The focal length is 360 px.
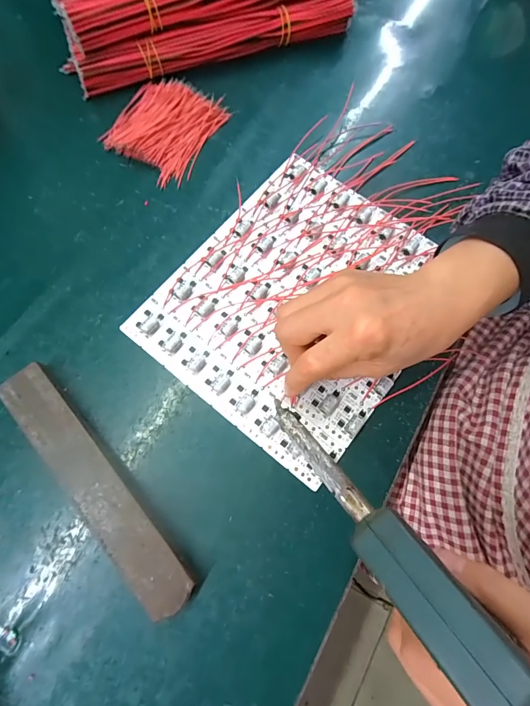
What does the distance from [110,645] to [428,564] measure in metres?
0.213

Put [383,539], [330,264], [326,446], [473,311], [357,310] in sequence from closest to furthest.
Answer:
1. [383,539]
2. [357,310]
3. [473,311]
4. [326,446]
5. [330,264]

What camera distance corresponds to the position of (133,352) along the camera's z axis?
292mm

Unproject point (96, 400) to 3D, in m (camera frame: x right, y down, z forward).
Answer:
(-0.133, 0.038, 0.281)

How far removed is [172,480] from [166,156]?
0.298 metres

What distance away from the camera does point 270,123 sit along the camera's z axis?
370mm

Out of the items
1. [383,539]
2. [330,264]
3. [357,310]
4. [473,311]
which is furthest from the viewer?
[330,264]

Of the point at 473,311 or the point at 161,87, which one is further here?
the point at 161,87

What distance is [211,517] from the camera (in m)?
0.257

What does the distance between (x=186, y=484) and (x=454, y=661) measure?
0.182m

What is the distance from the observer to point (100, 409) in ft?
0.916

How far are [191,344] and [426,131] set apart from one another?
32.1 cm

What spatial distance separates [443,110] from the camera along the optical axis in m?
0.375

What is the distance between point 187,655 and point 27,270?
0.324 meters

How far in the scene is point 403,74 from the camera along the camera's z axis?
0.381 metres

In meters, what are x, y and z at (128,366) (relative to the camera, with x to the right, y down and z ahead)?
(-0.111, 0.011, 0.290)

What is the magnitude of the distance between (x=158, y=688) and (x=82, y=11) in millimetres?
542

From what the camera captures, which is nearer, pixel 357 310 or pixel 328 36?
pixel 357 310

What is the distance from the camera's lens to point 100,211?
33.2cm

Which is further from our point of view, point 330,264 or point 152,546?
point 330,264

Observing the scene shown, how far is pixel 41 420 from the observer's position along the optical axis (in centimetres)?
25.8

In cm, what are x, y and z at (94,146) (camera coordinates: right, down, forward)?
(-17.0, -20.6, 35.5)

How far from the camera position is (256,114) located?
37.1cm
